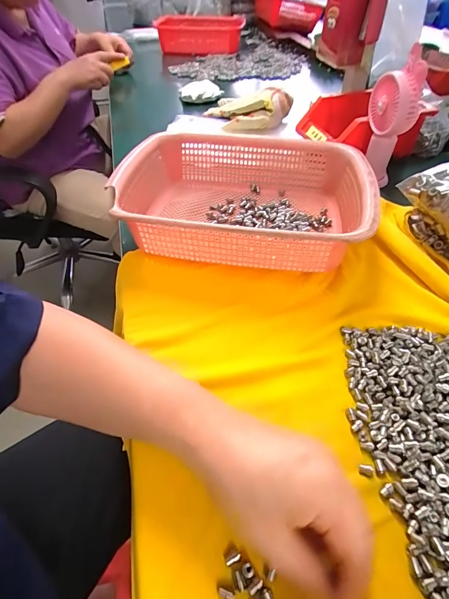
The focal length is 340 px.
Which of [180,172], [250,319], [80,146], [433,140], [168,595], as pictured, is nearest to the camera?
[168,595]

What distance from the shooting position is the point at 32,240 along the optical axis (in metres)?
1.059

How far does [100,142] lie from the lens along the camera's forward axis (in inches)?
41.95

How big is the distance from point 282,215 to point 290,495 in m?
0.356

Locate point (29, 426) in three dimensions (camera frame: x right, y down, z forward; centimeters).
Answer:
(-26.4, 17.1, 46.7)

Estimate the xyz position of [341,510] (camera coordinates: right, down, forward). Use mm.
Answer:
(61, 110, 178)

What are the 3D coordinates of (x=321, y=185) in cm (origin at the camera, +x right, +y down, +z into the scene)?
(14.0, -16.5, 48.7)

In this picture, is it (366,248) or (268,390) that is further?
(366,248)

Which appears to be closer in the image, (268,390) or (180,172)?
(268,390)

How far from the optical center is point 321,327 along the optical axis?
34.4 cm

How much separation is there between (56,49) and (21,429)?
38.90 inches

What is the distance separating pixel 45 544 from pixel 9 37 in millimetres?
982

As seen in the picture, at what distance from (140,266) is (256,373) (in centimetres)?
19.1

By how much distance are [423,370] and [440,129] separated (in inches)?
19.37

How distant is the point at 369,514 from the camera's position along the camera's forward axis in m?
0.241

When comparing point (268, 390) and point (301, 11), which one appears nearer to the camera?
point (268, 390)

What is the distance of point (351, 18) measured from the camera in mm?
494

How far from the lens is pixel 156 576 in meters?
0.222

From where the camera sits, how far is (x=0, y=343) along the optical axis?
9.00 inches

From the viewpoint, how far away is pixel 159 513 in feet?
0.796

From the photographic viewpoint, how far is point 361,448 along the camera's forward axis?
0.268 metres

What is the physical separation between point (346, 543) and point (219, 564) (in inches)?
3.54

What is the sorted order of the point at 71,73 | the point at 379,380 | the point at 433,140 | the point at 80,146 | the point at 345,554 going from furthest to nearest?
1. the point at 80,146
2. the point at 71,73
3. the point at 433,140
4. the point at 379,380
5. the point at 345,554
